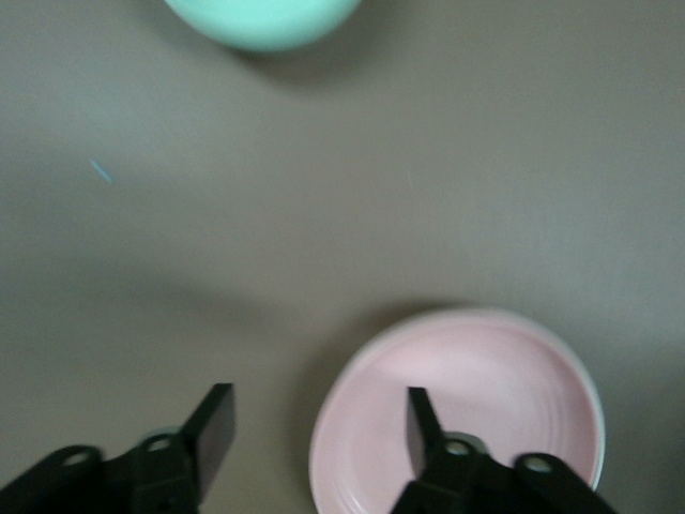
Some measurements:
Give me the depth of the point at [260, 119].
[1] 8.5 cm [2] 27.3 cm [3] 4.8 cm [4] 15.2 cm
[2]
Distance from the point at [471, 27] to the point at [291, 115]?
[1] 13.1 cm [2] 28.1 cm
[1]
Could you estimate how far the point at [107, 230] is from the camera?
[1] 59.5 cm [2] 13.1 cm [3] 27.9 cm [4] 6.1 cm
[3]
Tell me if the point at [291, 115] is nearer to the camera than 10 cm.
[1] No [2] Yes
[1]
Quick one: depth of the point at [471, 27]?
[1] 129.9 cm [2] 12.3 cm [3] 27.0 cm [4] 59.3 cm
[3]
Estimate the camera's range to the point at [534, 69].
[1] 27.4 cm [2] 82.0 cm [3] 47.4 cm
[1]
Work out how far the point at [196, 106] is from the camera's viewpoint.
[1] 3.0 cm [2] 13.1 cm [3] 27.1 cm [4] 6.3 cm
[3]
how far is it the point at [534, 69] to the point at [260, 119]
[1] 18.5 cm [2] 13.0 cm [3] 26.5 cm
[1]
